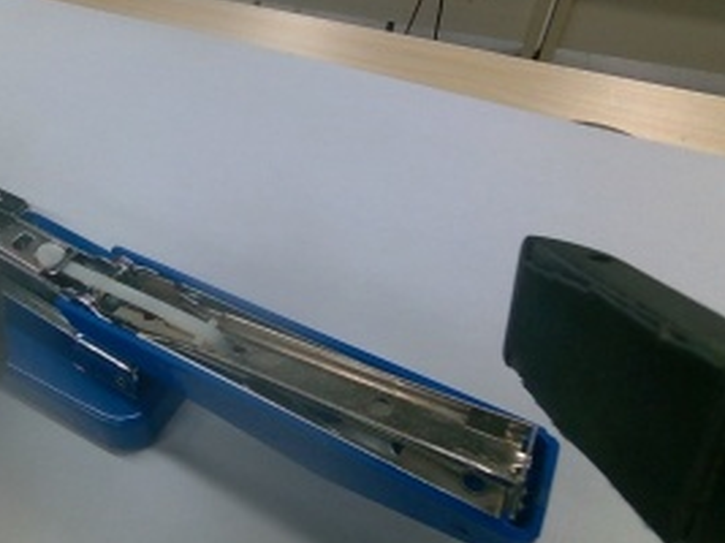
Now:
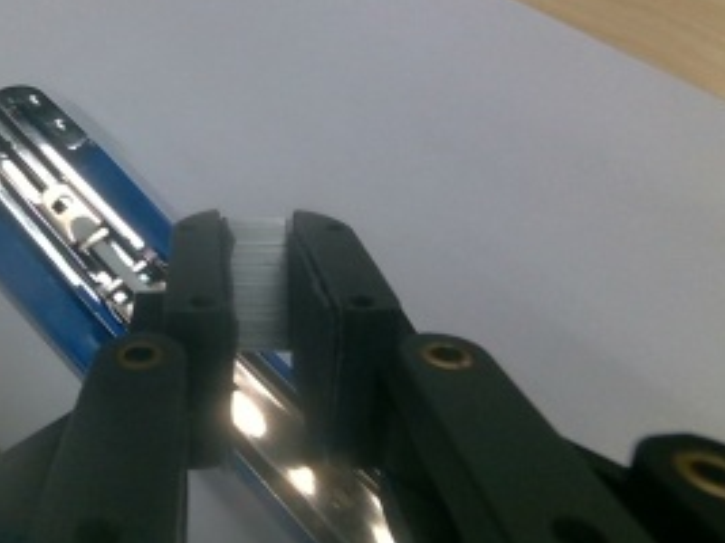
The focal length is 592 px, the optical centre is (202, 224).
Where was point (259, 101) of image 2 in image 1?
[179, 165]
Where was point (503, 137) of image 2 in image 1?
[392, 159]
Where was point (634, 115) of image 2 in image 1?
[482, 131]
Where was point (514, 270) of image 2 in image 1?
[439, 247]
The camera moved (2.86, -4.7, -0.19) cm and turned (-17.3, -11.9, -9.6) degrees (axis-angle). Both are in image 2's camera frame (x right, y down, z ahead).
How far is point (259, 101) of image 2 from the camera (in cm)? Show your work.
Match in image 1: (179, 165)
Lens distortion: small
Corrected for the turn = (179, 165) rotated by (17.3, 11.9, 9.6) degrees = (334, -22)
Disparity in y = -22 - 101 = -123 px
Pixels from centre = -22 - 224 = -246 px
Depth = (focal length * move down - pixels from centre * move ahead) / disparity = (592 * (-4.7) - (-246) * (-0.19)) / (-123) = (-2782.4 - 46.74) / (-123) = -2829.14 / (-123) = 23.0 cm
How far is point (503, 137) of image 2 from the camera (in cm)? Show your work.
Match in image 1: (392, 159)
Lens distortion: small
Corrected for the turn = (392, 159) rotated by (17.3, 11.9, 9.6) degrees = (589, 1)
Disparity in y = 1 - 137 = -136 px
Pixels from centre = 1 - 224 = -223 px
Depth = (focal length * move down - pixels from centre * move ahead) / disparity = (592 * (-4.7) - (-223) * (-0.19)) / (-136) = (-2782.4 - 42.37) / (-136) = -2824.77 / (-136) = 20.8 cm
